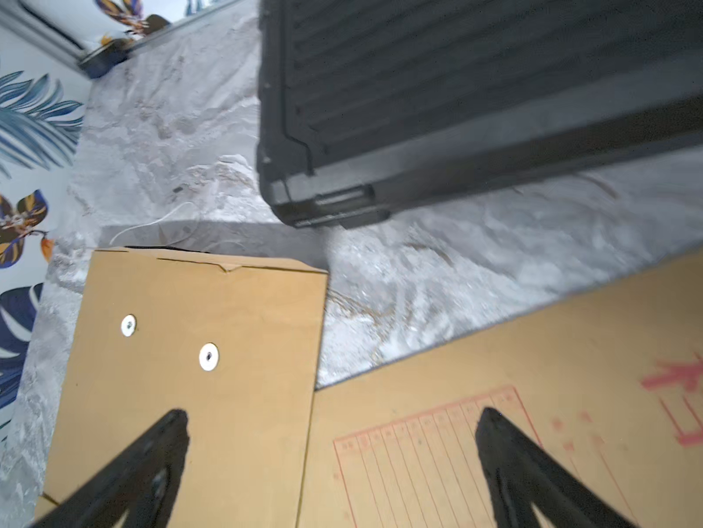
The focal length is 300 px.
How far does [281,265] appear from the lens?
0.910ft

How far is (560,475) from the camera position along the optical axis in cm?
7.0

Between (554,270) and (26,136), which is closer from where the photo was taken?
(554,270)

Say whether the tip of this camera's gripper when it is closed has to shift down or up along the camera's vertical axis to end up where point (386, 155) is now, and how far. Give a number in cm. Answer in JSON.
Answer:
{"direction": "up", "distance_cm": 11.0}

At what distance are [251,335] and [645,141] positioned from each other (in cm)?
30.3

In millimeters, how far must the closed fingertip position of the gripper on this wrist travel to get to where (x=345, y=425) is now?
152

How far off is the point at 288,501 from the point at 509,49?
32.7 centimetres

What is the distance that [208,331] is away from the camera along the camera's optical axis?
0.301 metres

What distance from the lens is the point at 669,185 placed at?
0.612 ft

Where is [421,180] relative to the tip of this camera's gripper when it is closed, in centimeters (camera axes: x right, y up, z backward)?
(4.8, 9.8, -8.9)

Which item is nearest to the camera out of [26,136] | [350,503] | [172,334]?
[350,503]

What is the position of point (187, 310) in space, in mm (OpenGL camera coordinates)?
(-182, -48, -317)

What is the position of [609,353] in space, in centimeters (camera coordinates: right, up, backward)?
(15.0, -4.9, -18.3)

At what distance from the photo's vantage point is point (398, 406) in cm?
22.0

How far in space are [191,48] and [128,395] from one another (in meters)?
0.441

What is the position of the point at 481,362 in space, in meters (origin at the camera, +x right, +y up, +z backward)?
(0.087, -0.062, -0.206)

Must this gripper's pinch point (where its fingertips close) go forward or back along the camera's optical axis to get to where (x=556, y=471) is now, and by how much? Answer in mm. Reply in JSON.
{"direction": "back", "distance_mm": 25}

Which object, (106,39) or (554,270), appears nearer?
(554,270)

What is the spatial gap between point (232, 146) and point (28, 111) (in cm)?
45.3

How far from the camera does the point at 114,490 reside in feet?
0.206

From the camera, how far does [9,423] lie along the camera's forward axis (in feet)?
1.542

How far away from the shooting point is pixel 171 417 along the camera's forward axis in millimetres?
86

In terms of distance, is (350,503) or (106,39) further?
(106,39)

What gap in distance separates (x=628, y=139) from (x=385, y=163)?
124 mm

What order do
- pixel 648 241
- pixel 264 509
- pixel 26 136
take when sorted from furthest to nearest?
pixel 26 136 > pixel 264 509 > pixel 648 241

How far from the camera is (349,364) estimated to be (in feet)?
0.792

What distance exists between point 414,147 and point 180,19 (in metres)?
0.511
